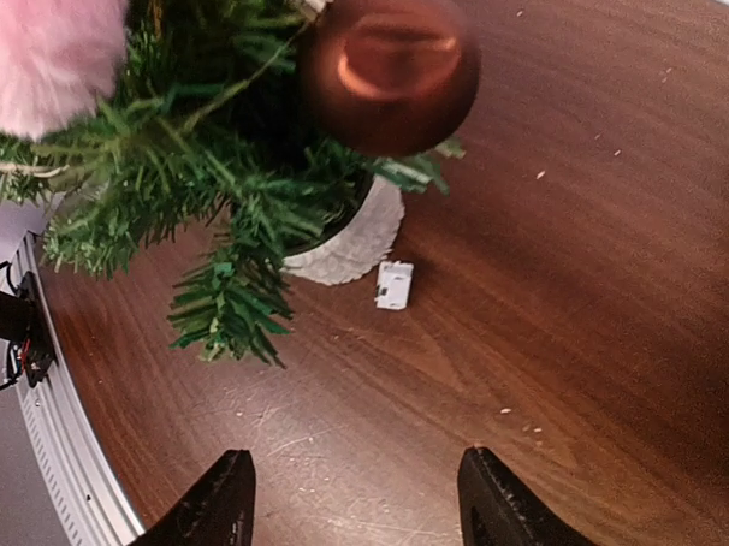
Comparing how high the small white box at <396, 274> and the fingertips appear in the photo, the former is higher.
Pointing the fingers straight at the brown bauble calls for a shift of 7 mm to the right and 94 mm up.
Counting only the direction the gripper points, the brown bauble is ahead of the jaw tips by 30 mm.
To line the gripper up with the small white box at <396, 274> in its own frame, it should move 25 mm to the right and 20 mm down.
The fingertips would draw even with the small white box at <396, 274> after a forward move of 153 mm.
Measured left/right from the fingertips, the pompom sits 64 mm to the left.
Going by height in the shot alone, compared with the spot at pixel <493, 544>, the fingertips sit higher.
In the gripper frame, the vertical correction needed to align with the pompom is 106 mm up.
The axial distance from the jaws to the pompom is 8 mm.
